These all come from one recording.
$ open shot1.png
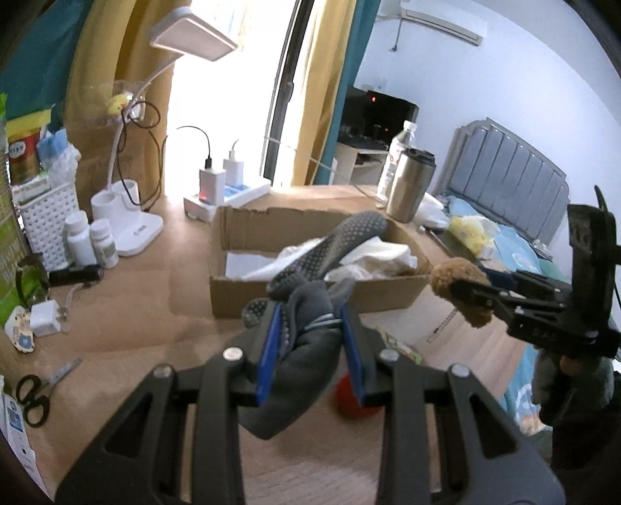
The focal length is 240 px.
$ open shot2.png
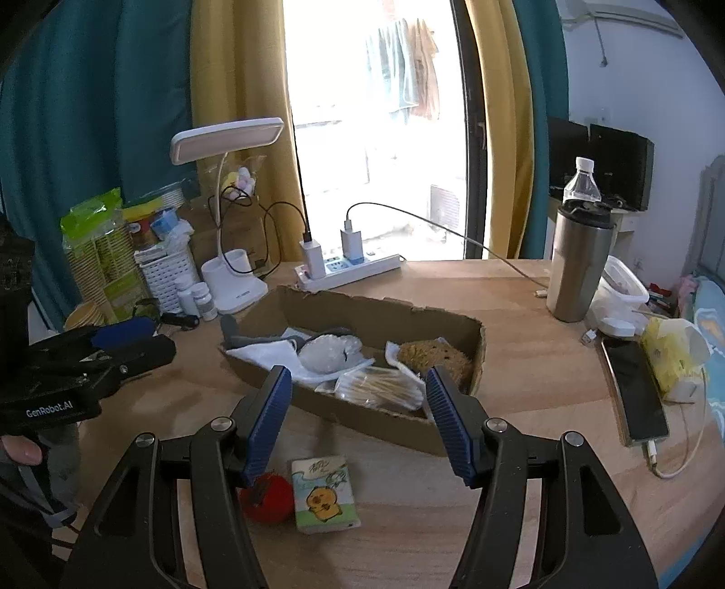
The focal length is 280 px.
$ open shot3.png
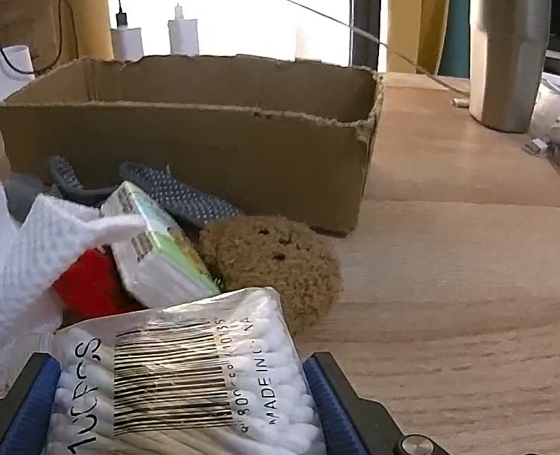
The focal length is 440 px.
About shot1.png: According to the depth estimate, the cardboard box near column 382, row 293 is 26 centimeters from the camera.
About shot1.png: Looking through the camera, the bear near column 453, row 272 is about 18 centimeters away.
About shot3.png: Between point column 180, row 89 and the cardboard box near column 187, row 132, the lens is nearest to the cardboard box near column 187, row 132.
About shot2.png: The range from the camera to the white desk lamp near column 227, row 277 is 46 centimeters.
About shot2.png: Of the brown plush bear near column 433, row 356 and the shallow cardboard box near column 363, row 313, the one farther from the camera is the shallow cardboard box.
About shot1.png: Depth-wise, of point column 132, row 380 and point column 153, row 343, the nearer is point column 132, row 380.
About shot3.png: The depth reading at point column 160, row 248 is 16 centimeters.
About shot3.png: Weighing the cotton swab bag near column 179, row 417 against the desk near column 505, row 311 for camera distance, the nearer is the cotton swab bag.
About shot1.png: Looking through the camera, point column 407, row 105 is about 153 centimeters away.
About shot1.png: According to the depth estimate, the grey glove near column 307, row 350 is 10 centimeters from the camera.
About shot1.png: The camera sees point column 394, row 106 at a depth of 158 centimeters.
